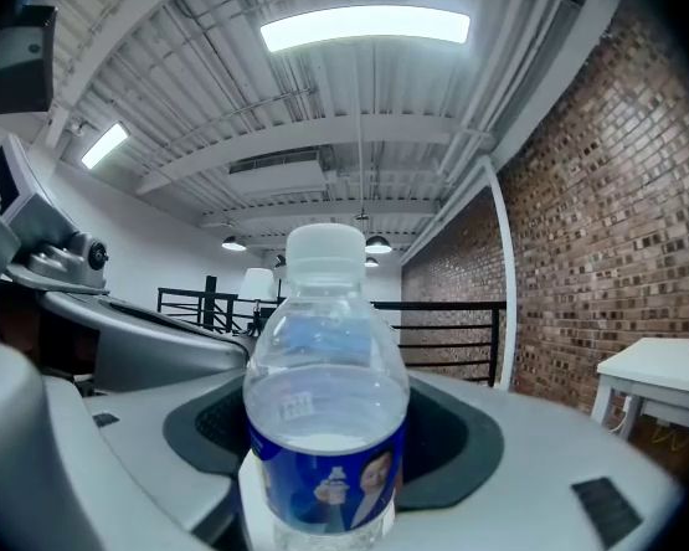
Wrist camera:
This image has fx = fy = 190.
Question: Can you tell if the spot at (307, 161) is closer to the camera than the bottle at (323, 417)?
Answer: no

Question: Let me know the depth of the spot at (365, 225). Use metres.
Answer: 4.314

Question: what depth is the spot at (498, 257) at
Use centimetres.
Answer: 167.9

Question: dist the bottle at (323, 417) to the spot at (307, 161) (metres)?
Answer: 2.415

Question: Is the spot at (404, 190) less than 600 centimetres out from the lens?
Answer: yes

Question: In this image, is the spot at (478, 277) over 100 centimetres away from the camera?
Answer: yes

